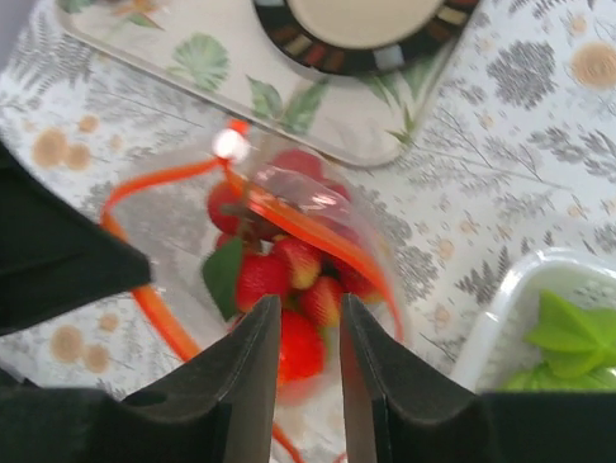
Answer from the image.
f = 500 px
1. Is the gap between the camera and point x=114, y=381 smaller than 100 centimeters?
Yes
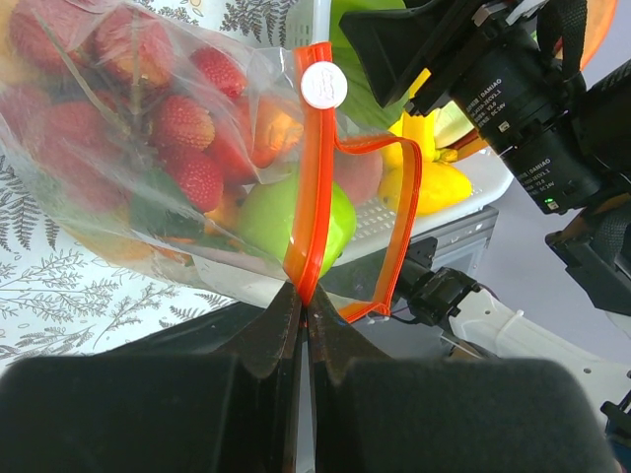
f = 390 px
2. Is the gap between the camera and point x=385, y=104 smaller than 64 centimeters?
Yes
